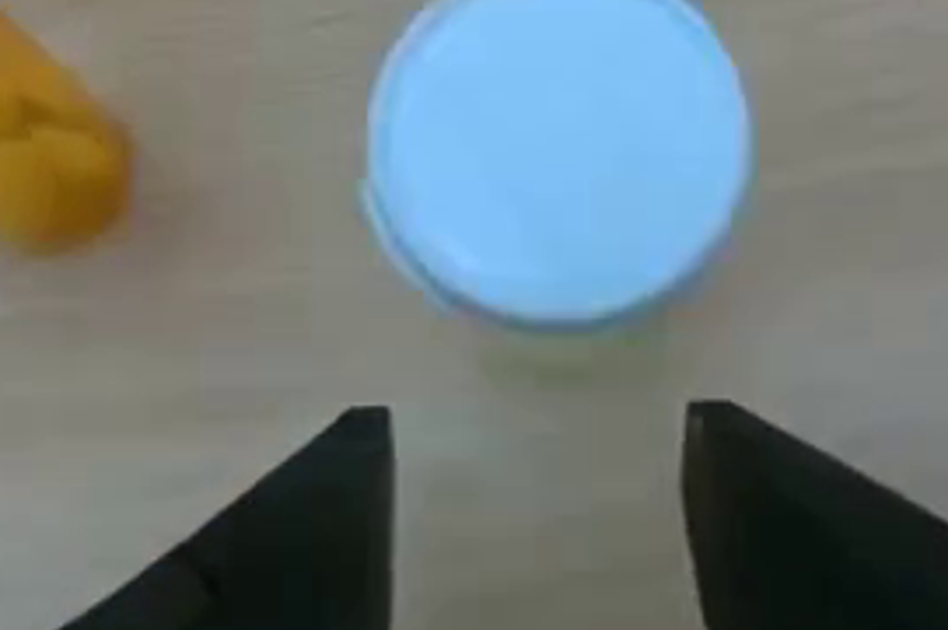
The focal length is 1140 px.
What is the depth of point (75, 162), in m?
0.134
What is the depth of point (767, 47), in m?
0.141
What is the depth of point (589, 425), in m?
0.134
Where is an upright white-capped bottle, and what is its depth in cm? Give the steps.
Location: (554, 145)
Edge pixels: (369, 143), (753, 143)
Apparent size = 753 - 369 = 384 px
True size ~ 2.6 cm
Depth = focal length * true size / apparent size = 1140 * 2.6 / 384 = 7.7 cm
